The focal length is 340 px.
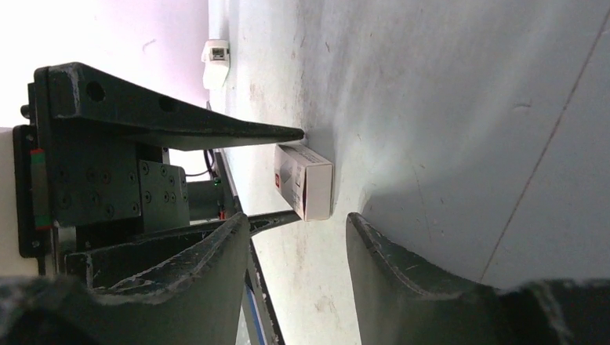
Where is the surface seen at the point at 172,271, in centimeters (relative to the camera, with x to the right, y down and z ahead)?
(-3.3, 2.5, 8.2)

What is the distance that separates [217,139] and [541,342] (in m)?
0.16

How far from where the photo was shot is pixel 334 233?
17.7 cm

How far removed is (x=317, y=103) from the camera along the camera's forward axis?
18.6 cm

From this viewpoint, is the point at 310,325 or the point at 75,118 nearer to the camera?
the point at 75,118

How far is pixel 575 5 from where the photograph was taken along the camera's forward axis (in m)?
0.07

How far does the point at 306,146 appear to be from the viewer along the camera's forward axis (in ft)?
0.68

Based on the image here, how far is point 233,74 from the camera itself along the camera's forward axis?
429 millimetres

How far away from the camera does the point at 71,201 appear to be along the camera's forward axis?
5.01 inches

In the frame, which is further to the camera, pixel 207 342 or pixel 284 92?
pixel 284 92

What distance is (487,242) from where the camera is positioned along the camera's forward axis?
3.49 inches

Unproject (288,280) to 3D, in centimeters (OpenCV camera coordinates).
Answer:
(-1.3, 8.4, 26.2)

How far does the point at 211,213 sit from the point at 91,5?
1.465 feet

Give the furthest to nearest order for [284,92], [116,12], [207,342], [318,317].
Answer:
[116,12], [284,92], [318,317], [207,342]

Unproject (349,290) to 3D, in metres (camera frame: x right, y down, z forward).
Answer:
(0.022, 0.058, 0.166)

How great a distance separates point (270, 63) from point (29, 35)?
1.936 ft

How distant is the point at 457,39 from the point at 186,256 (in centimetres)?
9.6

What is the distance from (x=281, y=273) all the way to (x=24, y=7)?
0.66 m

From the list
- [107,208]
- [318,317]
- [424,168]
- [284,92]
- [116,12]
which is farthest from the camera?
[116,12]

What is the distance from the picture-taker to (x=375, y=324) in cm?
8.9

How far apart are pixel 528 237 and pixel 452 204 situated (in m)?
0.02

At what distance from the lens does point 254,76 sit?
0.32 metres

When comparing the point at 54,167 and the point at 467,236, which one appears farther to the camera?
the point at 54,167
